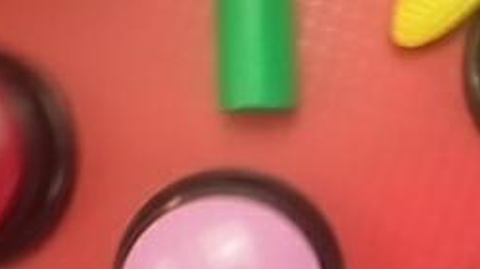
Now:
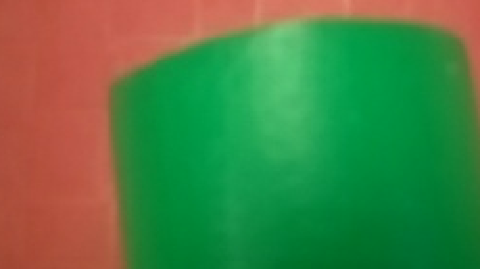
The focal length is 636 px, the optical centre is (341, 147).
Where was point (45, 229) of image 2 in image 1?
out of view
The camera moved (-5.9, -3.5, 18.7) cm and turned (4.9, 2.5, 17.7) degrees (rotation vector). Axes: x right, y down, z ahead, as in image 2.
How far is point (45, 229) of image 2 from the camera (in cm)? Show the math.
In image 1: out of view, so can't triangulate
Depth ≈ 6.7 cm
